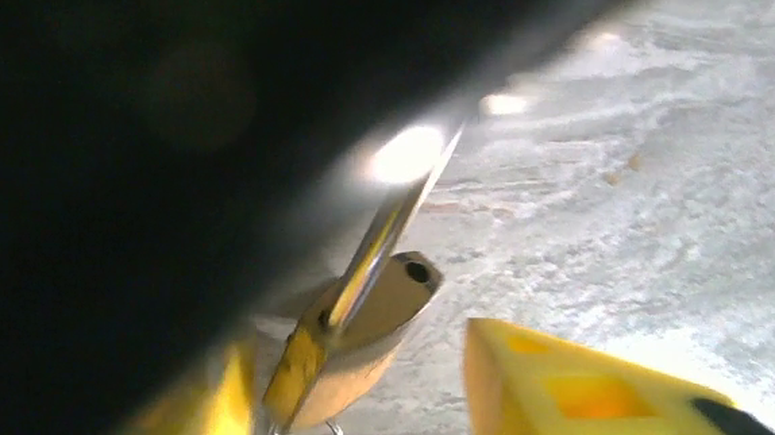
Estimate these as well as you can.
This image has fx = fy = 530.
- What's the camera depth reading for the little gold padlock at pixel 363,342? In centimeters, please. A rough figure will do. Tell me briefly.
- Looks like 9 cm.
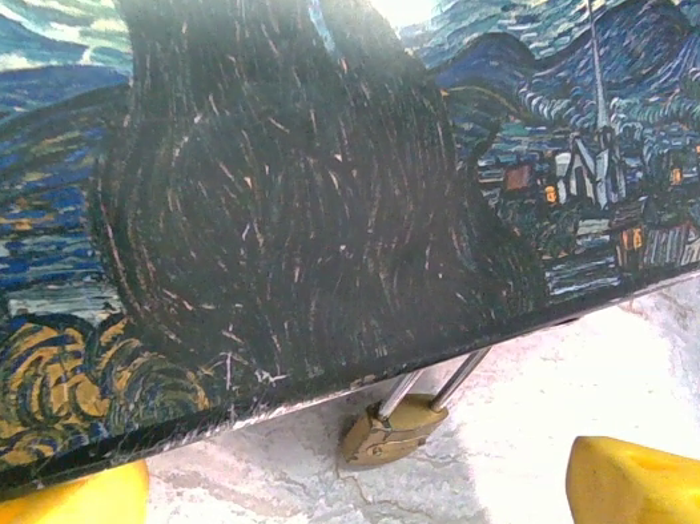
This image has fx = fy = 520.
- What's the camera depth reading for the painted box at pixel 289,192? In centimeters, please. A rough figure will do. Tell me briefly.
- Looks like 8 cm.
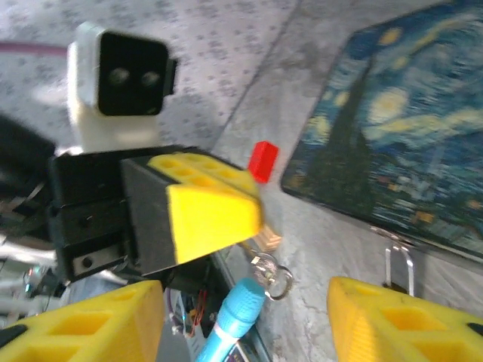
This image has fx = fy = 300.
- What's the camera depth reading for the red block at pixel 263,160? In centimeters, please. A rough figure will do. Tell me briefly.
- Looks like 46 cm.
